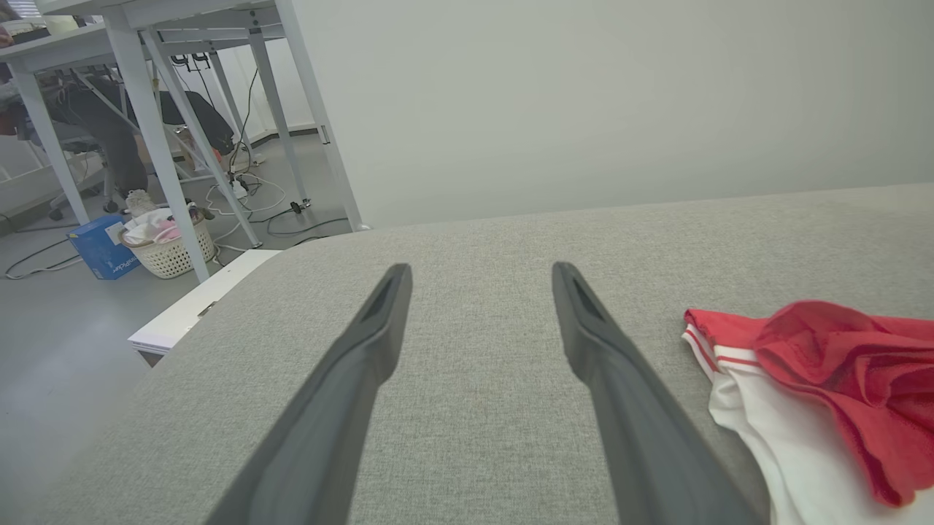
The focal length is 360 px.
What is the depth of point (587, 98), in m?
0.57
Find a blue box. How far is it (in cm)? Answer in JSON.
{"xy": [108, 256], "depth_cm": 128.7}
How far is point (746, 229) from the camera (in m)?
0.35
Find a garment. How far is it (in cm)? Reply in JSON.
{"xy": [783, 425], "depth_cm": 17.6}
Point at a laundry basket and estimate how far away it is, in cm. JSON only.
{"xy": [163, 257], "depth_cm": 119.0}
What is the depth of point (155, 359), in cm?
70.1
